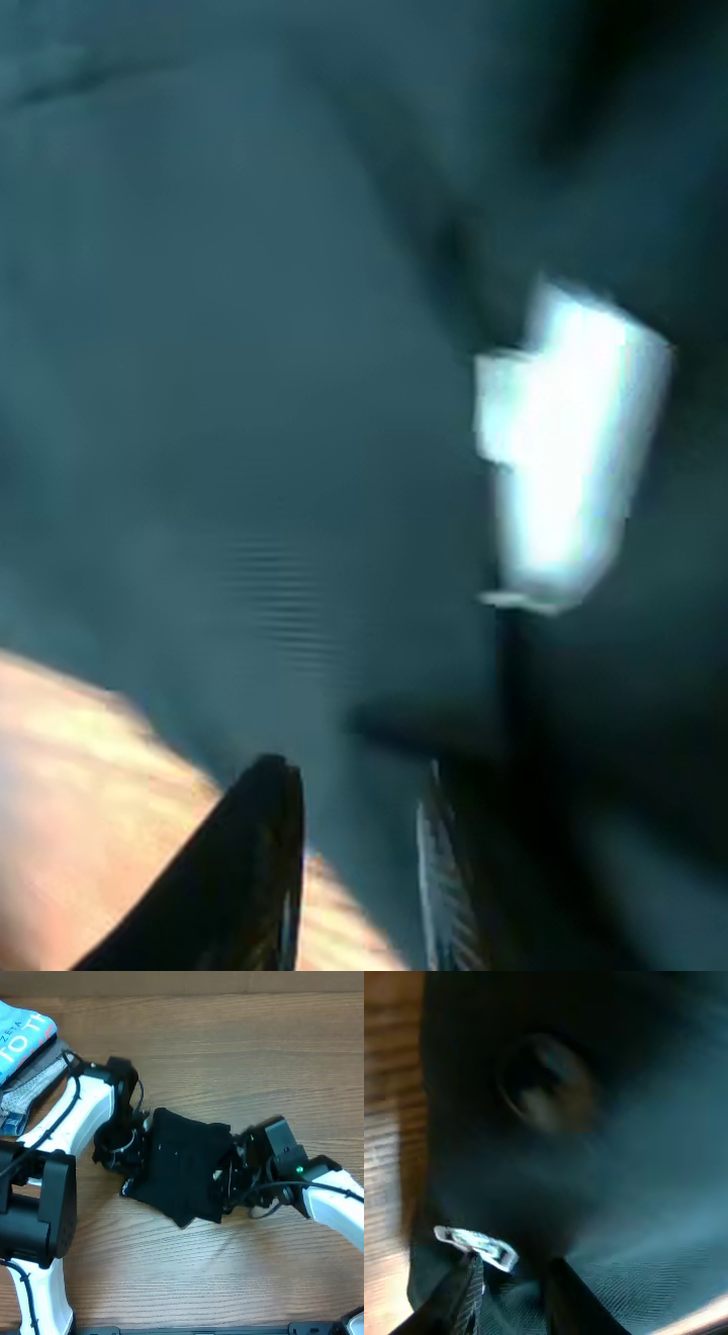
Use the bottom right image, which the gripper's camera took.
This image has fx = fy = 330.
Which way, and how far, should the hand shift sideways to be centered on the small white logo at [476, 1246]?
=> 1.2 cm left
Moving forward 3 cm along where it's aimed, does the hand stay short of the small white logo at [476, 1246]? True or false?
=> false
